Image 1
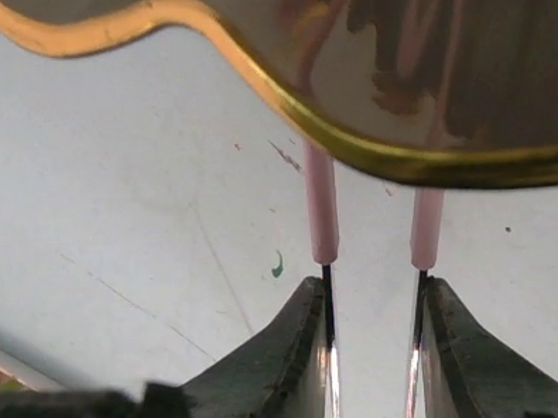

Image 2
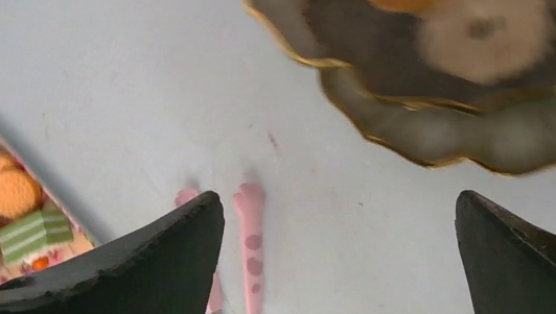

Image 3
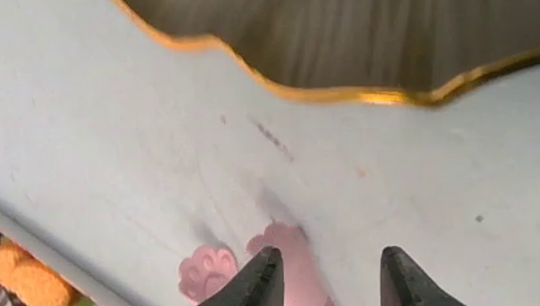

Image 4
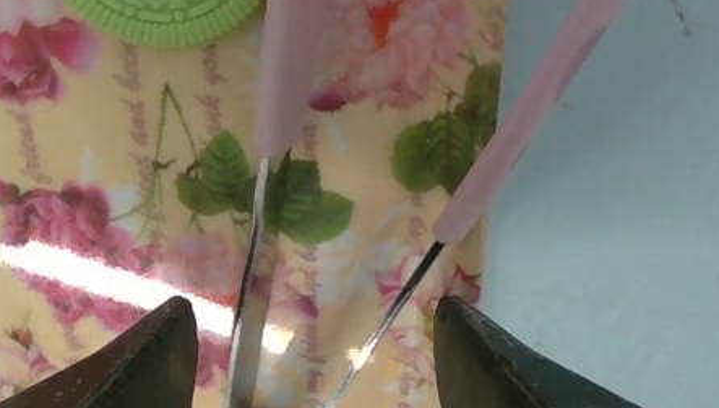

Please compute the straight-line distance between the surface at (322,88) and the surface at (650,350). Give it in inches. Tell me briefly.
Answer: Somewhere around 4.2 in.
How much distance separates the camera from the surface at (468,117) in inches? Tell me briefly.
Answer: 5.3 in, roughly.
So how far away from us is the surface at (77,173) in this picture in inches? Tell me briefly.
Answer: Approximately 5.5 in.
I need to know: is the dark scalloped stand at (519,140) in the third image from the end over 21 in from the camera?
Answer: No.
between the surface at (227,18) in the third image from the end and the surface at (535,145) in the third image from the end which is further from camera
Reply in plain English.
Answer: The surface at (227,18) in the third image from the end, by depth.
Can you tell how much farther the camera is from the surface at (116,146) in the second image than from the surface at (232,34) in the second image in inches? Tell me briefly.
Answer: Roughly 2.5 in farther from the camera.
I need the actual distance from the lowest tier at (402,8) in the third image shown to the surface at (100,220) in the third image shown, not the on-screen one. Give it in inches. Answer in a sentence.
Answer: I'd say 10.1 in.
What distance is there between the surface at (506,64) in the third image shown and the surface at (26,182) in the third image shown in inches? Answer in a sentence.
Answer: I get 13.8 in.
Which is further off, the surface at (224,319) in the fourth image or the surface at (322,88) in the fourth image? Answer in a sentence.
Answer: The surface at (224,319) in the fourth image is the more distant one.
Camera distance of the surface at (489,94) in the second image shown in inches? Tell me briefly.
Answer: Close to 9.6 in.
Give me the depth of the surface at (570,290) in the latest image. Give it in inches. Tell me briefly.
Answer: Estimated at 6.6 in.
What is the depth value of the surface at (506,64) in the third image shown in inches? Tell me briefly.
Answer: About 5.6 in.
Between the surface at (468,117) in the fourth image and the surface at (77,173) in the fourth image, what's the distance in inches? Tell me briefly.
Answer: roughly 3.1 in
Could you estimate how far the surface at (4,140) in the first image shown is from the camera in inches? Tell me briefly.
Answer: 12.9 in.
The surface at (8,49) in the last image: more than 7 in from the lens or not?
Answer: No.
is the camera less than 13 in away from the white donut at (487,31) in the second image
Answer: Yes.
